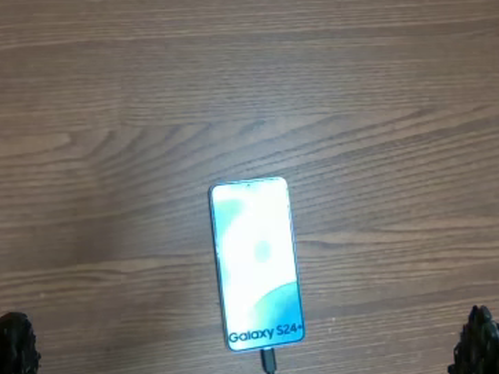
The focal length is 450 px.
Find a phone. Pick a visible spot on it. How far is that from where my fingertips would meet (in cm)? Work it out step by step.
Where the fingertips would meet: at (249, 339), depth ≈ 9.5 cm
Phone: at (254, 242), depth ≈ 42.8 cm
Ahead = object depth - fingertip depth = 42.8 - 9.5 = 33.3 cm
Right of the fingertips ≈ 0.2 cm
Down from the fingertips ≈ 2.5 cm
Distance = sqrt(ahead^2 + right^2 + down^2) = sqrt(33.3^2 + 0.2^2 + 2.5^2) = 33.4 cm
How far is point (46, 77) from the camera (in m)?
0.422
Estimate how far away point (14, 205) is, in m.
0.405
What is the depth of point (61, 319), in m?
0.400
